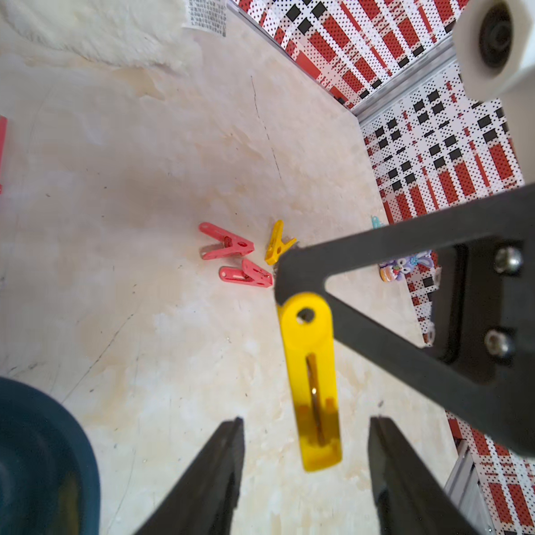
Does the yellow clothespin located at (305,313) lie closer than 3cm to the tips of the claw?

nope

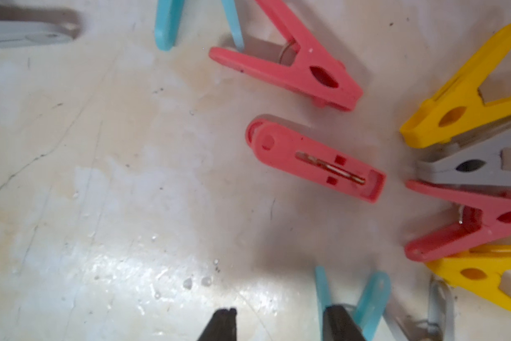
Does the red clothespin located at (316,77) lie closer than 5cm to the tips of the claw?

nope

